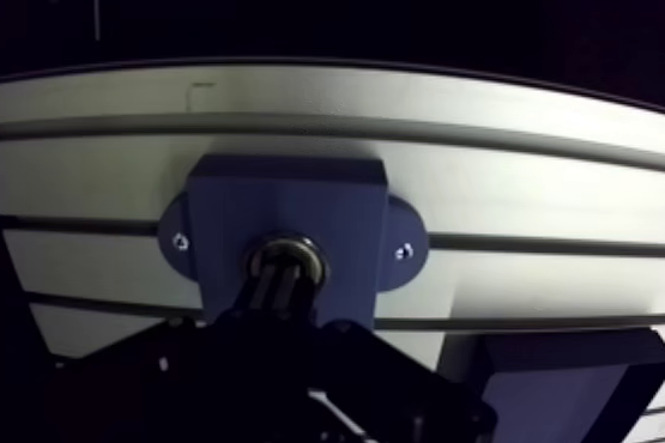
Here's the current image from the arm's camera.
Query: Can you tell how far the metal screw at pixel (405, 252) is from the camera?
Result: 196 millimeters
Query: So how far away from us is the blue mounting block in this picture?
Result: 177 millimeters
